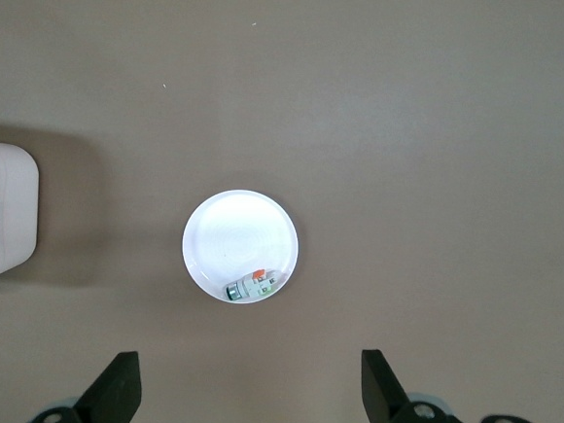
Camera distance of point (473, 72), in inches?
22.8 in
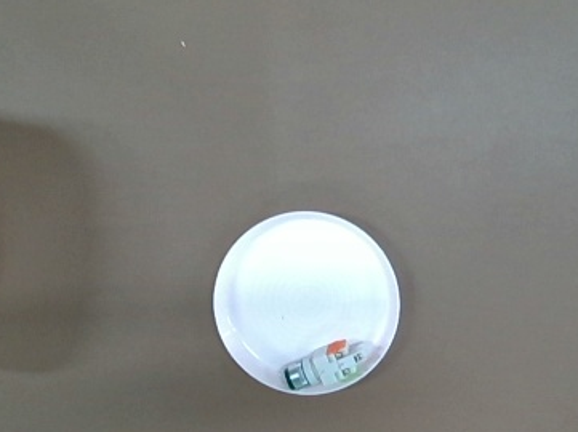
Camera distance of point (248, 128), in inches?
24.8 in
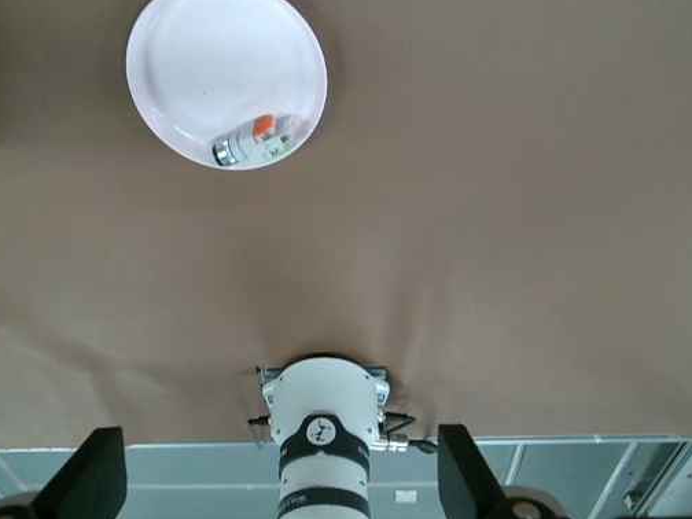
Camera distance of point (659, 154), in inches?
21.8 in
